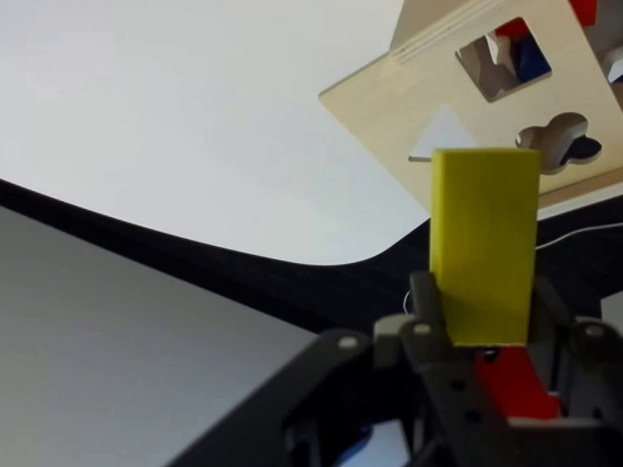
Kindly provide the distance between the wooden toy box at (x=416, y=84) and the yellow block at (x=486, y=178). 12.7 cm or so.
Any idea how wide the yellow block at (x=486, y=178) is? I'd say 3.2 cm.
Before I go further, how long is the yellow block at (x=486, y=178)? That's around 6.1 cm.
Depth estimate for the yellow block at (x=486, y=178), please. It's 15.4 cm away.
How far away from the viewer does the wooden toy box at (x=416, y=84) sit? It's 26.2 cm away.
